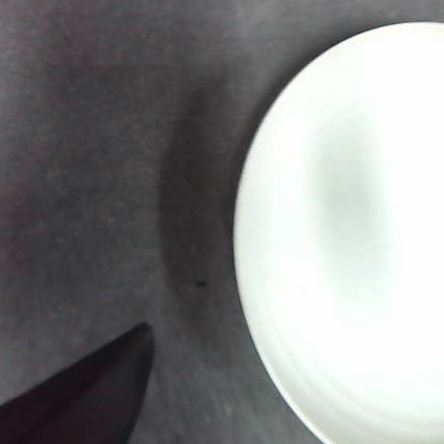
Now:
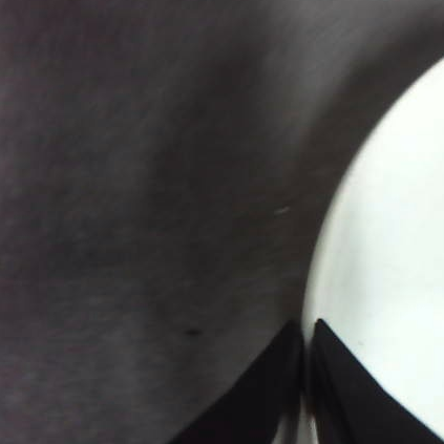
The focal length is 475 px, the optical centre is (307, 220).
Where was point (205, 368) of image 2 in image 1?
[213, 310]
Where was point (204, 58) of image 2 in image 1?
[184, 87]
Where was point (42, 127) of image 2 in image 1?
[76, 148]
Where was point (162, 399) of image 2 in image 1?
[184, 334]
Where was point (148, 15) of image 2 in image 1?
[141, 62]
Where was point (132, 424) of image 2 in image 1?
[164, 355]
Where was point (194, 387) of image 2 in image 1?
[207, 324]
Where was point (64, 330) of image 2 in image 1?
[107, 289]
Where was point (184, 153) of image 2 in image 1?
[178, 155]
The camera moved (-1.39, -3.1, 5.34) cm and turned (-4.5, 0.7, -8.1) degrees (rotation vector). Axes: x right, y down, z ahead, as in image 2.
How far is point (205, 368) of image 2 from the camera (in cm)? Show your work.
In image 1: (213, 310)
Lens distortion: small
Without the rotation = (213, 310) rotated by (4.5, -0.7, 8.1) degrees = (199, 258)
Parallax in y = 258 - 368 = -110 px
Pixels from centre = 258 - 220 = 38 px
Depth = (focal length * move down - pixels from centre * move ahead) / parallax = (475 * (-3.1) - 38 * 5.34) / (-110) = (-1472.5 - 202.92) / (-110) = -1675.42 / (-110) = 15.2 cm
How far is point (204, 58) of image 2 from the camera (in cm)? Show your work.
In image 1: (184, 87)
Lens distortion: small
Without the rotation = (184, 87) rotated by (4.5, -0.7, 8.1) degrees = (198, 28)
Parallax in y = 28 - 58 = -30 px
Pixels from centre = 28 - 220 = -192 px
Depth = (focal length * move down - pixels from centre * move ahead) / parallax = (475 * (-3.1) - (-192) * 5.34) / (-30) = (-1472.5 - (-1025.28)) / (-30) = -447.22 / (-30) = 14.9 cm
